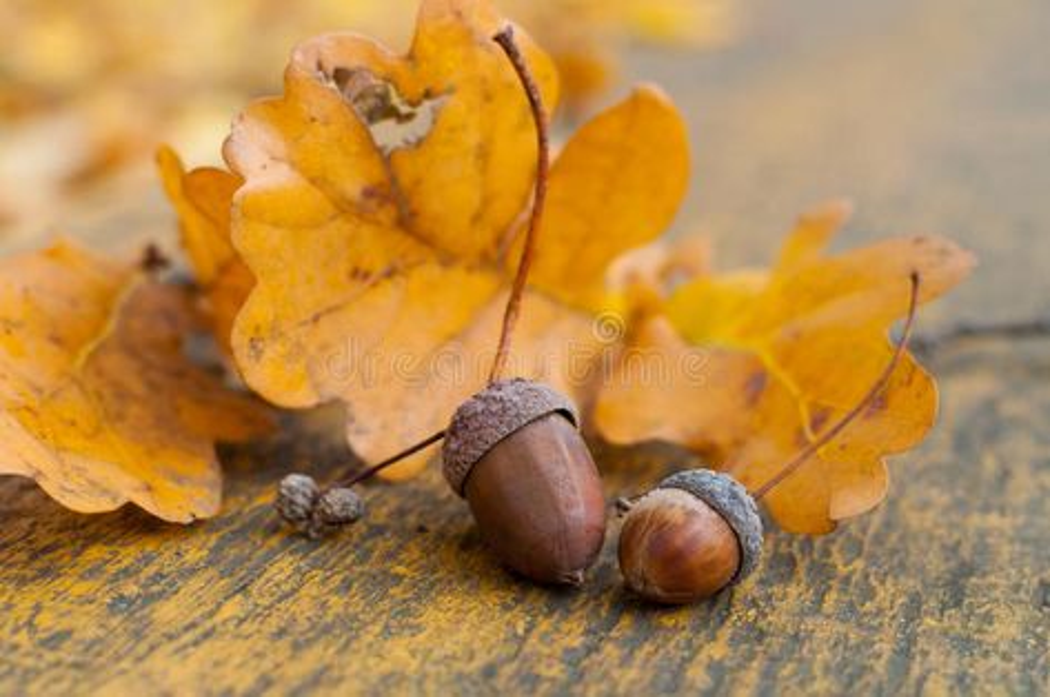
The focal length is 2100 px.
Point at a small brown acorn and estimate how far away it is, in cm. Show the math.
Location: (527, 480)
Endpoints: (487, 387), (576, 584)
Size in the image = sqrt((576 - 487)^2 + (584 - 387)^2) = 216 px
Real size: about 2.9 cm
Depth = focal length * real size / size in the image = 2100 * 2.9 / 216 = 28.2 cm
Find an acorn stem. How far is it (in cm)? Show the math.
Location: (538, 194)
Endpoints: (493, 380), (511, 29)
Size in the image = sqrt((511 - 493)^2 + (380 - 29)^2) = 351 px
Real size: about 5.0 cm
Depth = focal length * real size / size in the image = 2100 * 5.0 / 351 = 29.9 cm
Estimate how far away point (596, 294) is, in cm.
33.8
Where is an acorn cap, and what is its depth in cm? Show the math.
Location: (496, 422)
Endpoints: (442, 458), (549, 387)
Size in the image = sqrt((549 - 442)^2 + (458 - 387)^2) = 128 px
Real size: about 1.7 cm
Depth = focal length * real size / size in the image = 2100 * 1.7 / 128 = 27.9 cm
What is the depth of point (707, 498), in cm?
28.0
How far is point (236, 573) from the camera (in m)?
0.280
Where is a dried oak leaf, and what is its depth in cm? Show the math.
Location: (786, 369)
Endpoints: (600, 427), (968, 271)
Size in the image = sqrt((968 - 600)^2 + (427 - 271)^2) = 400 px
Real size: about 6.0 cm
Depth = focal length * real size / size in the image = 2100 * 6.0 / 400 = 31.5 cm
